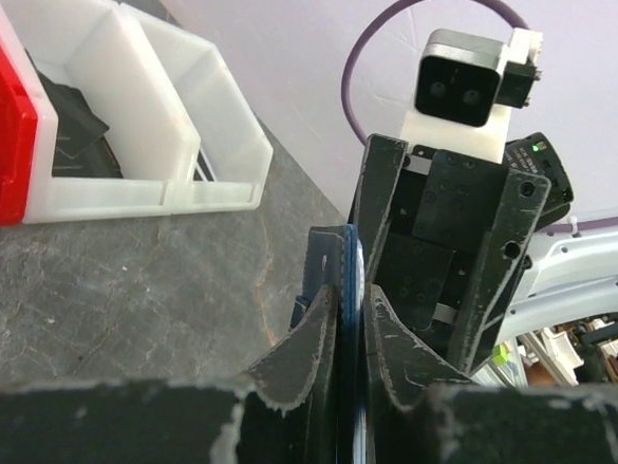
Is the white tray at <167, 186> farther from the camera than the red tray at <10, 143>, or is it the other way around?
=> the white tray
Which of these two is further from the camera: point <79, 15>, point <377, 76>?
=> point <377, 76>
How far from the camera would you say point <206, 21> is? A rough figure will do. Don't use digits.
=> sixty-nine centimetres
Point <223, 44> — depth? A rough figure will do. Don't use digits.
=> seventy centimetres
